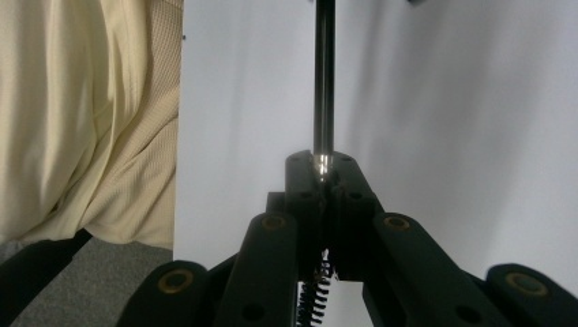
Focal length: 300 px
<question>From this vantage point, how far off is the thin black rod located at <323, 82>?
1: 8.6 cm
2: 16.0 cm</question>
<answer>1</answer>
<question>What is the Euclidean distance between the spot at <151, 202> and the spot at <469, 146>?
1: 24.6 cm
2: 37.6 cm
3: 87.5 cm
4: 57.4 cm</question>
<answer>1</answer>
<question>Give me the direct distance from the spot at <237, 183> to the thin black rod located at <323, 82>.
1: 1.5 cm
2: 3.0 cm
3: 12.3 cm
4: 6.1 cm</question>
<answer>3</answer>
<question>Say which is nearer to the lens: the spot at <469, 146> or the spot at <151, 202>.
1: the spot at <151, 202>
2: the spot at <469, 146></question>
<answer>2</answer>
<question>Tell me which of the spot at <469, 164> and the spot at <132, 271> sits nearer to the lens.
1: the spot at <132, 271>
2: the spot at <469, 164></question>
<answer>2</answer>
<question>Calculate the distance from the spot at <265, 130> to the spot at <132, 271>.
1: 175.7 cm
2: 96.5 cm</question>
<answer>2</answer>
